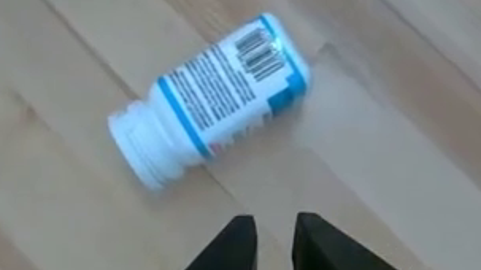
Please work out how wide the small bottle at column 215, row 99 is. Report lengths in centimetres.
4 centimetres
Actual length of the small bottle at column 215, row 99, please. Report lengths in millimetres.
82 millimetres
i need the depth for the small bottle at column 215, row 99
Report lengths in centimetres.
21 centimetres
